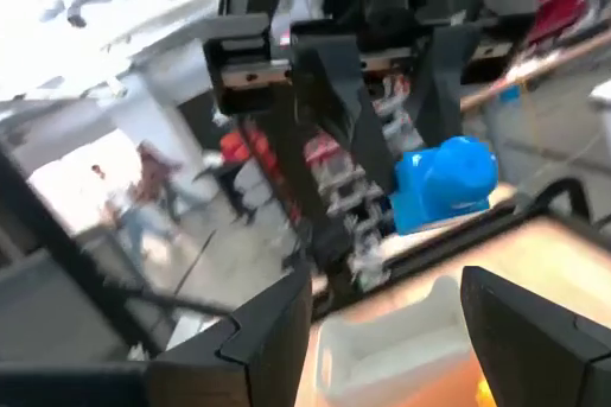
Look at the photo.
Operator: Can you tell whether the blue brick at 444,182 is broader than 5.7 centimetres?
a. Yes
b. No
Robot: b
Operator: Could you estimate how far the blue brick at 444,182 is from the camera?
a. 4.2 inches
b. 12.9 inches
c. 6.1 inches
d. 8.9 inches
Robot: c
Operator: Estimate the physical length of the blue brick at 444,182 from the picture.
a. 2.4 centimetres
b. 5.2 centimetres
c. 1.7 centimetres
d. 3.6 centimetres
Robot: b
